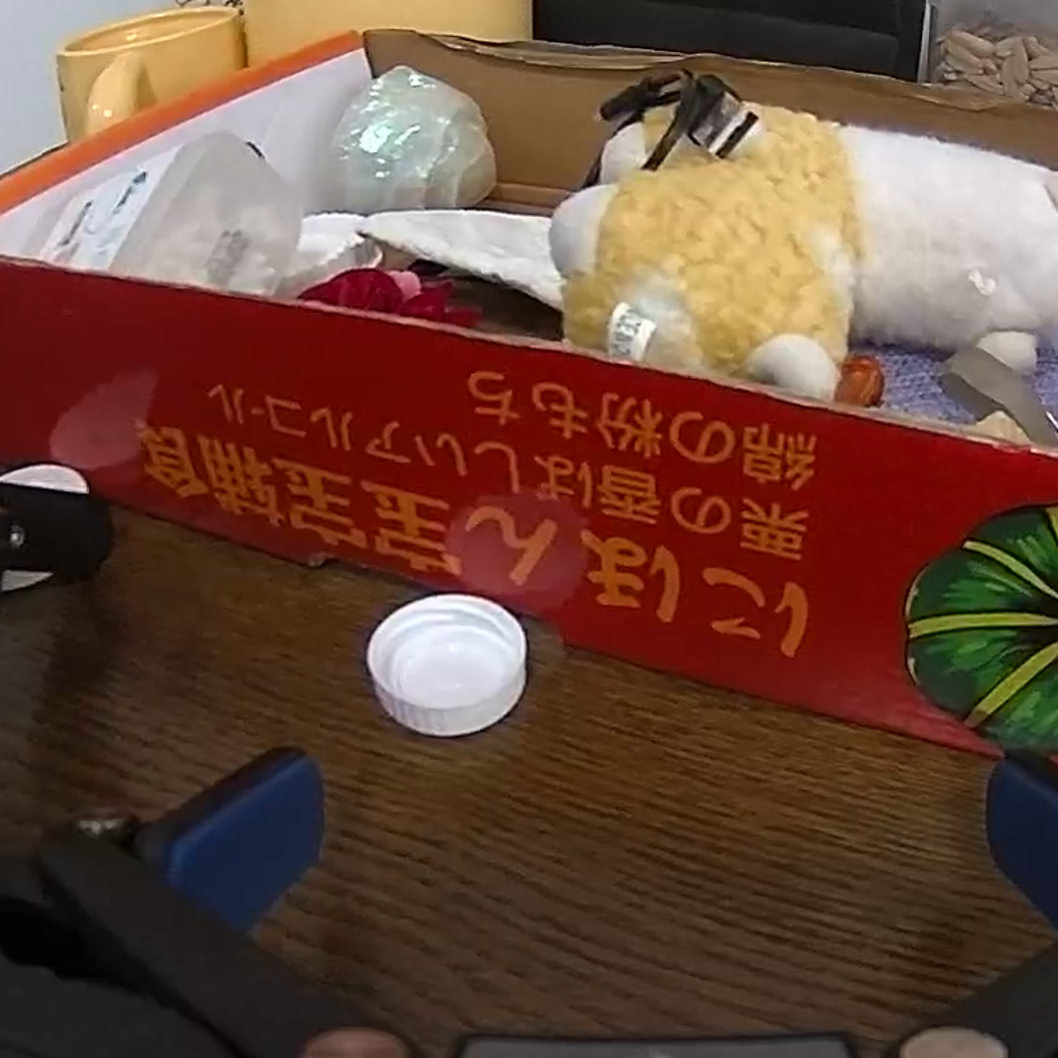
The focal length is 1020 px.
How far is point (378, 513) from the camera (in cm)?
19.8
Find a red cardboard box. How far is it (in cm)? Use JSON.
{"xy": [904, 575], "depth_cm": 16.2}
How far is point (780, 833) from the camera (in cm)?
17.1
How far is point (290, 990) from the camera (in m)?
0.063
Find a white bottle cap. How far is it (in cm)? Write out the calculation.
Location: (448, 662)
Opposite edges: (368, 665), (524, 665)
Apparent size = 524 - 368 = 156 px
Real size ≈ 3.0 cm
Distance = focal length × real size / apparent size = 1020 × 3.0 / 156 = 19.6 cm
